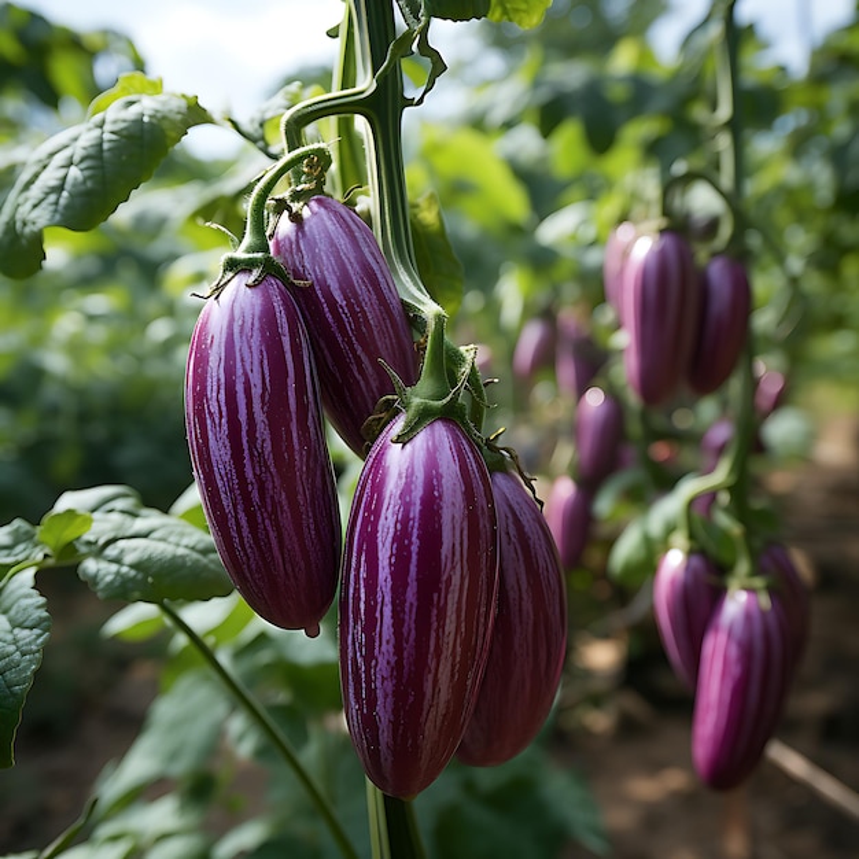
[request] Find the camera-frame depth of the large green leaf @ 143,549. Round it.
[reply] 64 cm
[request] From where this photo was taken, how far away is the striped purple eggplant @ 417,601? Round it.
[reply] 50 cm
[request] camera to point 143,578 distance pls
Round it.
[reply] 62 cm
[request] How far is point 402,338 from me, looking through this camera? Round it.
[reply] 55 cm
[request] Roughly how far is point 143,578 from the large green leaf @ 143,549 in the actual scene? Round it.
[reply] 2 cm
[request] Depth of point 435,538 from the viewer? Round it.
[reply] 50 cm
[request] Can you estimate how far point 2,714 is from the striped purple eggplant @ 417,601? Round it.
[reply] 19 cm
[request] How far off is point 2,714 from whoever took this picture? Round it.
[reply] 55 cm
